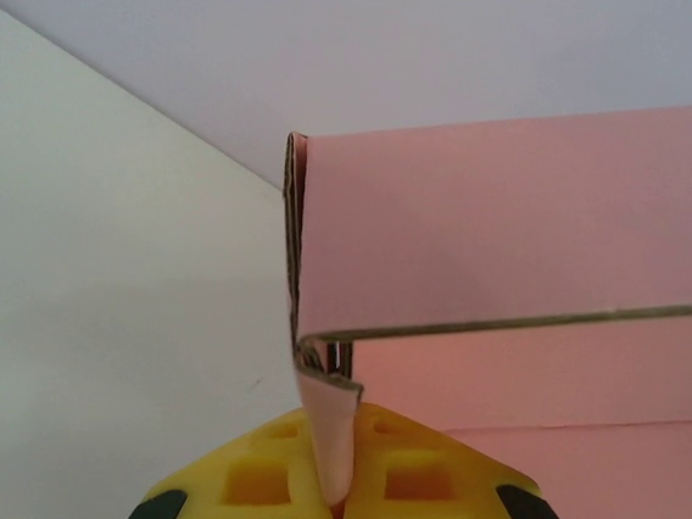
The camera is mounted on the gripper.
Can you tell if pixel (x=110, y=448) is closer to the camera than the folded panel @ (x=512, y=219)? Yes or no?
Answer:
no
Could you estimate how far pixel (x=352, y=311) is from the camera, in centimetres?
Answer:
6.1 cm
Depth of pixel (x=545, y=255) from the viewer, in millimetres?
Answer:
64 mm
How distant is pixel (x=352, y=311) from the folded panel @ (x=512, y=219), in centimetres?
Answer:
2.8 cm
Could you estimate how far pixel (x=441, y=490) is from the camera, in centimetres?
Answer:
6.8 cm
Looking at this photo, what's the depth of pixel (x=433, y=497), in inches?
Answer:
2.7 in
